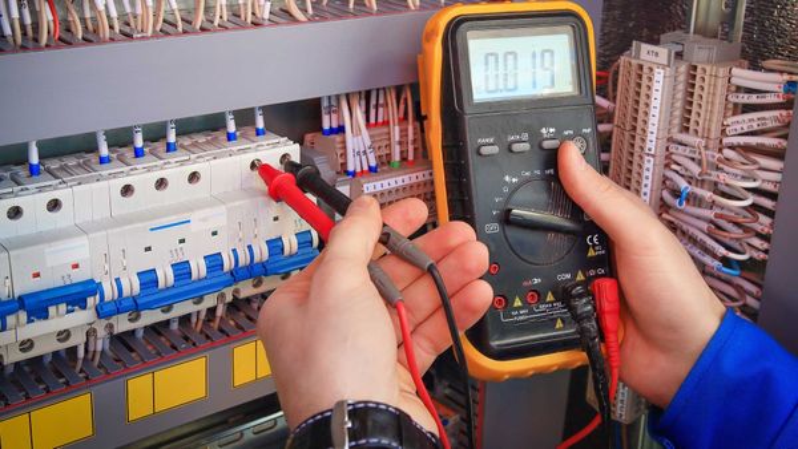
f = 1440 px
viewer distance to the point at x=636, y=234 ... 77 centimetres
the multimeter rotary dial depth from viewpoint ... 77 centimetres
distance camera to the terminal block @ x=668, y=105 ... 85 centimetres
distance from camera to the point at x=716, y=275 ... 87 centimetres
